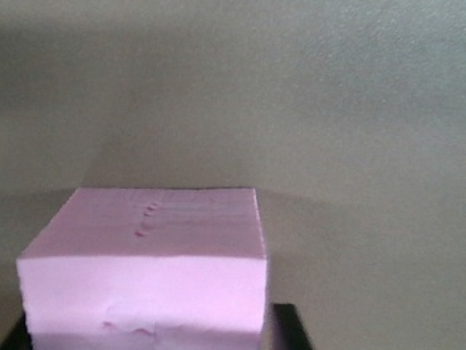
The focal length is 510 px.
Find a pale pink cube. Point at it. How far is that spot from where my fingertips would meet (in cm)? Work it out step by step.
Where the fingertips would meet: pixel (161, 324), depth ≈ 16.4 cm
Pale pink cube: pixel (145, 329), depth ≈ 12.7 cm
Forward = object depth - fingertip depth = 12.7 - 16.4 = -3.7 cm
Right of the fingertips ≈ -0.1 cm
Down from the fingertips ≈ -1.2 cm
Straight-line distance = √(forward² + right² + down²) = √((-3.7)² + (-0.1)² + (-1.2)²) = 3.9 cm
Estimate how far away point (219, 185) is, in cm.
18.2
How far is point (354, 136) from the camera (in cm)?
17.6
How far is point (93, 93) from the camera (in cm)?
17.7
